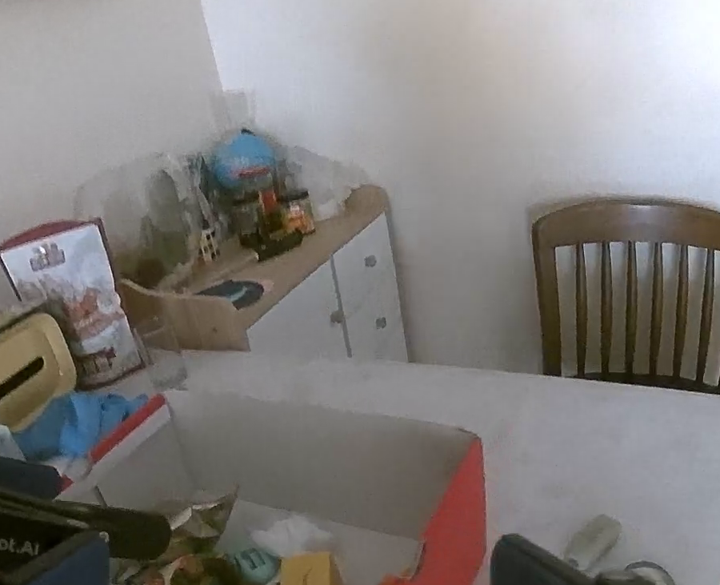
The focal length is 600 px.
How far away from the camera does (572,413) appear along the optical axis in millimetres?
538

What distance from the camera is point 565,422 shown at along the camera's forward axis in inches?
20.75

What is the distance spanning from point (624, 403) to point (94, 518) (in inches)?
19.89

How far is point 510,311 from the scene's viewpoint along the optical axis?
1.299m

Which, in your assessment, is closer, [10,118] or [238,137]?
[10,118]

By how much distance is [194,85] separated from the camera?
1246 mm

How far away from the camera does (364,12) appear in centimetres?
114.4

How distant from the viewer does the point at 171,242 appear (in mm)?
1013

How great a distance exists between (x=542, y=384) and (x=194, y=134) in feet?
3.151

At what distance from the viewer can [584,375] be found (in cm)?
118.7

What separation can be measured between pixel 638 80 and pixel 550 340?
553 millimetres

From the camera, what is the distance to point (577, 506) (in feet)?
1.400

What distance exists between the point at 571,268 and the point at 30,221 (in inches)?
38.64

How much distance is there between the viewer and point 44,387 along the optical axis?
2.205 ft

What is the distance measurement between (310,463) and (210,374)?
1.094 ft

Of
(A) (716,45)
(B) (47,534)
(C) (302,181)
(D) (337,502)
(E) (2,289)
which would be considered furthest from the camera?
(C) (302,181)

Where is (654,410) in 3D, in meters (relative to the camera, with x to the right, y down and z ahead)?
(0.287, 0.102, 0.518)

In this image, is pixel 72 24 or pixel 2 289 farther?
pixel 72 24

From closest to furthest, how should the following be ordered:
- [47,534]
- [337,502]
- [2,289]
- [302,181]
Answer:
[47,534] < [337,502] < [2,289] < [302,181]

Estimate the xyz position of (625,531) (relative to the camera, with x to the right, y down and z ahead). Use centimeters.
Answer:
(20.5, 17.0, 39.1)

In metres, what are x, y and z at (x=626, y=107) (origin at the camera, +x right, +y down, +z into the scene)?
(0.510, -0.372, 1.033)

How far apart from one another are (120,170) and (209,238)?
231mm

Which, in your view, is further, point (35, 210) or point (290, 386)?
point (35, 210)
